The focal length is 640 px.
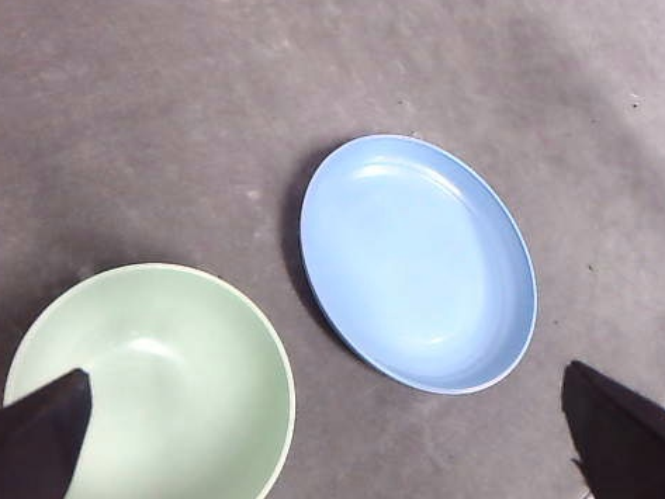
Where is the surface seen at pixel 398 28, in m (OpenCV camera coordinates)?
(0.062, -0.206, 0.591)

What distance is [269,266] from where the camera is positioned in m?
0.425

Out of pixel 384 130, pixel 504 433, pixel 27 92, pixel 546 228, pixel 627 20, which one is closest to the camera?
pixel 27 92

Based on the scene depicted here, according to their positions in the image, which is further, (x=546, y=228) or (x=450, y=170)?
(x=546, y=228)

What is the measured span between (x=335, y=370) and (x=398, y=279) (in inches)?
3.48

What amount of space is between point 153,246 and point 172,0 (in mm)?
205

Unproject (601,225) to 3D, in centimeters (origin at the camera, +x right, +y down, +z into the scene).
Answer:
(25.6, -2.3, 61.2)

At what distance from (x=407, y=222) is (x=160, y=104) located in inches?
7.88

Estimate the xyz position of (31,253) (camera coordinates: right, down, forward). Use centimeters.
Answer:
(-16.9, 0.2, 36.0)

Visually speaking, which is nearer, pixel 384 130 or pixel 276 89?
pixel 276 89

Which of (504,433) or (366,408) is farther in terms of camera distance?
(504,433)

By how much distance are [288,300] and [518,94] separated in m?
0.356

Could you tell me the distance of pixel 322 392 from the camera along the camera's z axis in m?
0.407

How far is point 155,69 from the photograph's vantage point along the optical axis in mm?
446

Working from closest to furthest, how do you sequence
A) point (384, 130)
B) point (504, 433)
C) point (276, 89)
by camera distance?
point (504, 433) < point (276, 89) < point (384, 130)

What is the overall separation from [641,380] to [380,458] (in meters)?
0.274

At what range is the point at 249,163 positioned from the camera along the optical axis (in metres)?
0.451

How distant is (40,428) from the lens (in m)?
0.104

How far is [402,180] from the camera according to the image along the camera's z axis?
1.657 feet

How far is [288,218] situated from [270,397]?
0.471ft

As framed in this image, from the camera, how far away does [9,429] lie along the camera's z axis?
98 mm

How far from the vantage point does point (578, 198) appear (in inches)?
24.13

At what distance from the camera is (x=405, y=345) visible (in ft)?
1.454
